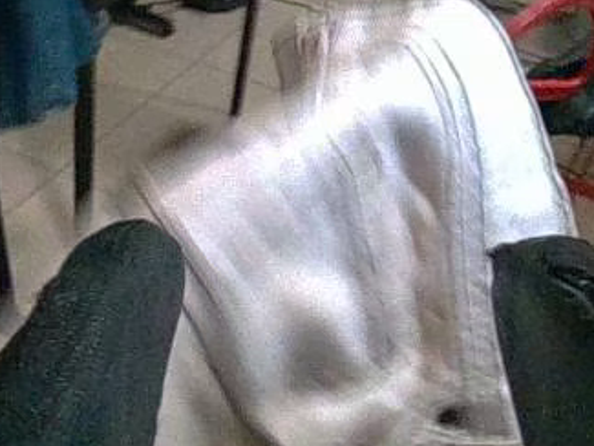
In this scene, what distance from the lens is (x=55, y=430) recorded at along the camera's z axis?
6.0cm

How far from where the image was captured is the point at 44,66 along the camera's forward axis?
659 mm

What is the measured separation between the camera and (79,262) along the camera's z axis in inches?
3.44

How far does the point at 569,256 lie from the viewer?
0.08 metres

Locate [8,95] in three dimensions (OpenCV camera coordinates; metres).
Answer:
(-0.288, -0.126, 0.724)

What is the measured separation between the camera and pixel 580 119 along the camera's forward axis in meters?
0.25

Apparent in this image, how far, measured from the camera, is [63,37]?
655mm

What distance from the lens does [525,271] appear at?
0.09 meters

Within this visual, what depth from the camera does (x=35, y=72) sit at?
26.11 inches

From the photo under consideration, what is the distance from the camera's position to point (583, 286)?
0.08 meters
